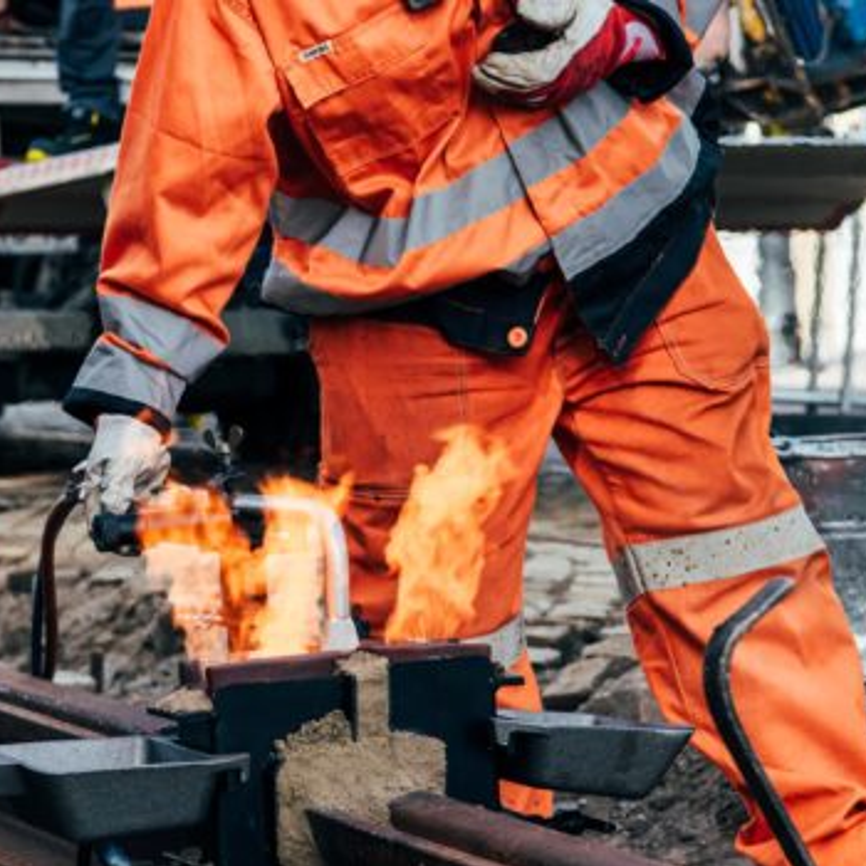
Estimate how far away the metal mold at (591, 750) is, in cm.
332.6
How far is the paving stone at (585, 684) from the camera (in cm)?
543.0
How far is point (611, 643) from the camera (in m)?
5.771
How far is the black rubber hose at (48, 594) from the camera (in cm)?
447.7
